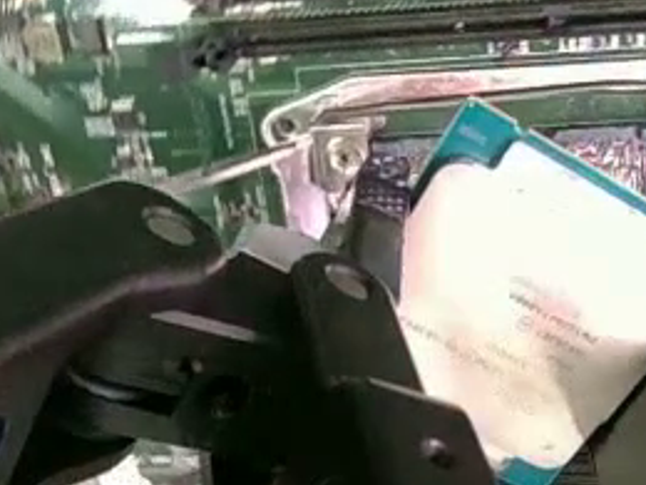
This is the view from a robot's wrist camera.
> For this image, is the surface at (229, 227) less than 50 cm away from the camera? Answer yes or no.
yes
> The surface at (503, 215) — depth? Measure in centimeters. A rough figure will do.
14 cm
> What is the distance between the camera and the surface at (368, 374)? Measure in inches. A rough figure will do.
4 in
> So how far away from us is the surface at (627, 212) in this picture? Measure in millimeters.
137 mm
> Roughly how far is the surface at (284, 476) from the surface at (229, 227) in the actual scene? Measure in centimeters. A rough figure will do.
12 cm
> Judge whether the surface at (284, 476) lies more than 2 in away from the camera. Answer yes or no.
yes
